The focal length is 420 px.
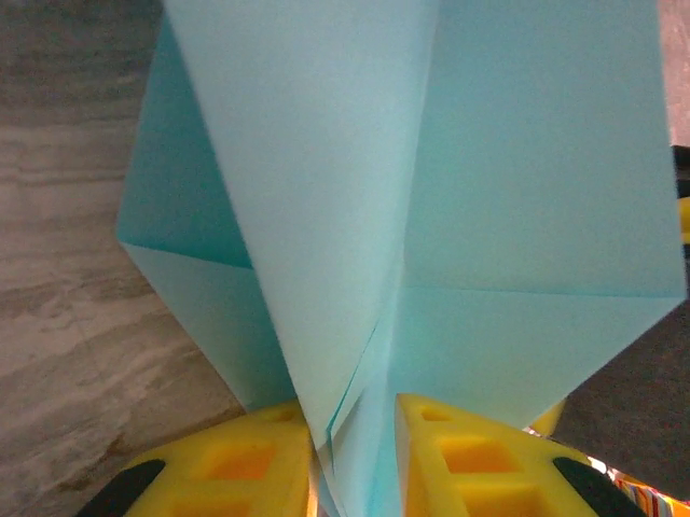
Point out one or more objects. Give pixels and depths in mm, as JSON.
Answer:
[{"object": "folded paper", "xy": [356, 215], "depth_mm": 67}]

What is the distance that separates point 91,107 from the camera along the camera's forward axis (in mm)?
54

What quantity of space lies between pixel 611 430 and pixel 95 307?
0.09 metres

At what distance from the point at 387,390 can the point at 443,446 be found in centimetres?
2.9

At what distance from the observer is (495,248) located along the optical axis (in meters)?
0.08

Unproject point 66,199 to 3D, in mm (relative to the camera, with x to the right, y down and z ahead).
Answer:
(-38, -8, 56)

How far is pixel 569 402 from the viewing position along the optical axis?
80mm

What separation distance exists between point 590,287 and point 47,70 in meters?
0.09

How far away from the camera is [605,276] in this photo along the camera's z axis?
71 mm

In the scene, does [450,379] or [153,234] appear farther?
[450,379]

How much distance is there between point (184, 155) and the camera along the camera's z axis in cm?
6.1

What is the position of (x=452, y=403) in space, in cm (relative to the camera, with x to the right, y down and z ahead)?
(2.2, 3.1, 9.1)

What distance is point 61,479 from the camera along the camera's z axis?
0.07 metres

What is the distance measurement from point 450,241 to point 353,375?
0.105 ft

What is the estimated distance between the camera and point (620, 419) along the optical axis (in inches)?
3.10

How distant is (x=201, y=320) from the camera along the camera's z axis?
2.90 inches
